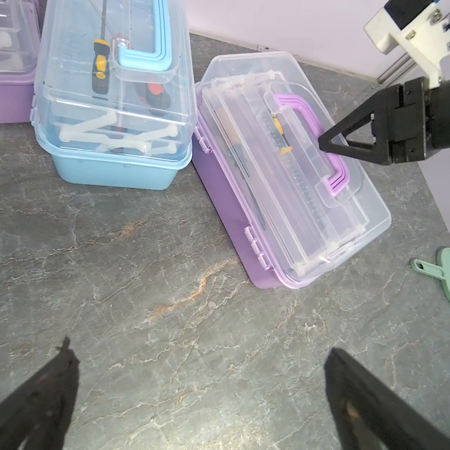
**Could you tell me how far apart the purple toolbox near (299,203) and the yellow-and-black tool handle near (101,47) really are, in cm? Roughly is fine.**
27 centimeters

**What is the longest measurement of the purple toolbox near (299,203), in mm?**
270 millimeters

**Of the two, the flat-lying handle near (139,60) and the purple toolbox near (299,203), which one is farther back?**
the purple toolbox

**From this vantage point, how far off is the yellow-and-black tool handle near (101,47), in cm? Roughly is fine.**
25 centimeters

